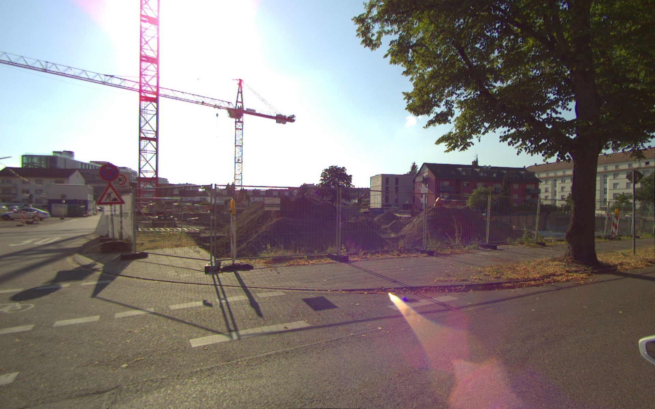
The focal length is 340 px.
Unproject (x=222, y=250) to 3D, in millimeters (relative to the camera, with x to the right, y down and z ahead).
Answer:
(-4759, 1838, 14932)

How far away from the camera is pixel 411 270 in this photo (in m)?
7.94

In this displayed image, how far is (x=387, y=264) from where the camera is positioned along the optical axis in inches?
342

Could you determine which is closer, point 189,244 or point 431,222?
point 189,244

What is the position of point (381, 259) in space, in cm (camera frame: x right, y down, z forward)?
(148, 145, 966)

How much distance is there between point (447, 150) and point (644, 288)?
9.03m

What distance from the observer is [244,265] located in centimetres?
817

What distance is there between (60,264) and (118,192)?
5.59 metres

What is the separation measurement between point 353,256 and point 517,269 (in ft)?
14.0

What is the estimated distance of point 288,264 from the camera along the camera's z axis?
8.57 metres

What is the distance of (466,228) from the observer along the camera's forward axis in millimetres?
24953

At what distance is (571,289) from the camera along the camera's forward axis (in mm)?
6827

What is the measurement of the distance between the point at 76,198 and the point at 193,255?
6511 cm

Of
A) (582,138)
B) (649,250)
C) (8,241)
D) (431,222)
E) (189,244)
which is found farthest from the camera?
(431,222)

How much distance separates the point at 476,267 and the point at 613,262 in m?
4.87

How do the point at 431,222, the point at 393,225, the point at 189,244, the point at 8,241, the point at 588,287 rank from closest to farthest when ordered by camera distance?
the point at 588,287
the point at 189,244
the point at 8,241
the point at 431,222
the point at 393,225

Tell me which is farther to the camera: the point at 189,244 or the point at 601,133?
the point at 189,244

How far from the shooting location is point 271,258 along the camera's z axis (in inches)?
359

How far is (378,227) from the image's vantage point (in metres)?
29.6

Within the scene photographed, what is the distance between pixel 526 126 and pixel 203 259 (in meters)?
10.4

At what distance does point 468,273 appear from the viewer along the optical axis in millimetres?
7825

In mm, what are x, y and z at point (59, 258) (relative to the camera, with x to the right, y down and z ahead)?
(-7574, 1399, 9422)
